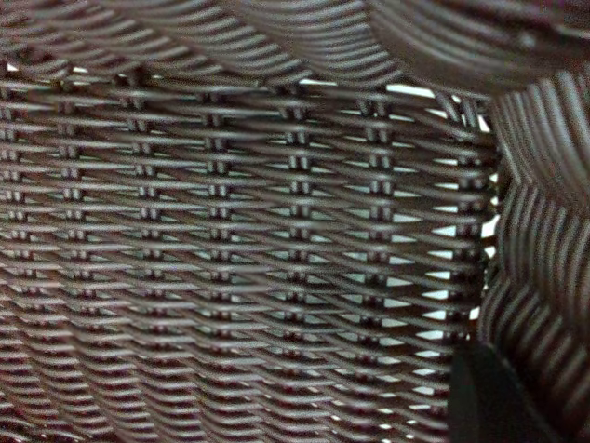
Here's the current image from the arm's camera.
Q: Which is closer: the surface at (169, 162), the surface at (489, 375)? Use a full sentence.
A: Between the surface at (489, 375) and the surface at (169, 162), the nearer to the camera turns out to be the surface at (489, 375).
Q: Which is closer: the surface at (524, 422), the surface at (293, 364)? Use a full sentence.
A: Between the surface at (293, 364) and the surface at (524, 422), the nearer to the camera turns out to be the surface at (524, 422).
Q: Which is closer: the surface at (443, 382), the surface at (465, 390)? Use a full sentence.
A: Between the surface at (465, 390) and the surface at (443, 382), the nearer to the camera turns out to be the surface at (465, 390).
Q: need distance the surface at (489, 375) to the surface at (17, 248)
Use a full sentence.
A: Going straight from the surface at (489, 375) to the surface at (17, 248) covers 15.8 cm.
Q: What's the length of the vector from the surface at (465, 390) to the surface at (293, 364)? Use a full sentence.
A: The distance from the surface at (465, 390) to the surface at (293, 364) is 8.4 cm.
